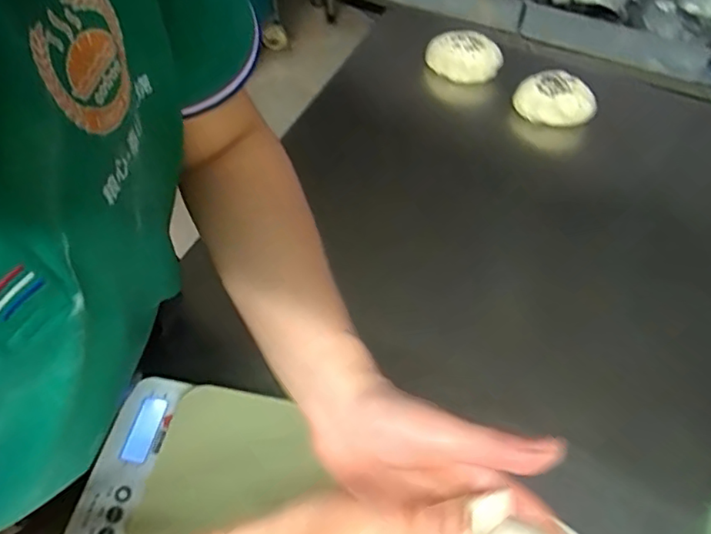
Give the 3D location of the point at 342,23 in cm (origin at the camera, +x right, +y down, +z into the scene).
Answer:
(-4.8, -93.0, 219.5)

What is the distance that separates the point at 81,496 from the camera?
17.04 inches

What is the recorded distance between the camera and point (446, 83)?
2.389 ft

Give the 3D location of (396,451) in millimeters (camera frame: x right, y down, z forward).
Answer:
(21, 93, 290)

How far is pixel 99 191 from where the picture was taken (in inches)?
9.60

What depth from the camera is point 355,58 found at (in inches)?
87.13

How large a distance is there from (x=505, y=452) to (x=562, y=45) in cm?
183.8

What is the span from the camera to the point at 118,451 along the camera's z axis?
17.76 inches

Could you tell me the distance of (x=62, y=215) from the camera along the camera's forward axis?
0.230 m

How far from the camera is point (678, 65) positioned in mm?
1806

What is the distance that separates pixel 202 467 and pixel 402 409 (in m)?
0.219

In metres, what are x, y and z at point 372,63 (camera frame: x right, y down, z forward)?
(0.064, -0.779, 2.197)

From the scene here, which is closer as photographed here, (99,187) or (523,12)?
(99,187)

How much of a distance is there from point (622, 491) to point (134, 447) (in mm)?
395

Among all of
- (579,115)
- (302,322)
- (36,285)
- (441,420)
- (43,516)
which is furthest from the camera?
(579,115)

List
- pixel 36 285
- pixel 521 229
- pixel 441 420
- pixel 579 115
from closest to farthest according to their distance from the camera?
1. pixel 36 285
2. pixel 441 420
3. pixel 579 115
4. pixel 521 229

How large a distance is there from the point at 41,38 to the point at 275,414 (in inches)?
12.65

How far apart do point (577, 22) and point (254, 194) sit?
171.6 centimetres

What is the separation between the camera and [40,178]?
21.8 centimetres

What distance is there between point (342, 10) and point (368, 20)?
10.4cm

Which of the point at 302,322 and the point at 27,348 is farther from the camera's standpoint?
the point at 302,322

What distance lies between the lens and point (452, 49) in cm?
71.0

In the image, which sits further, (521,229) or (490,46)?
(521,229)
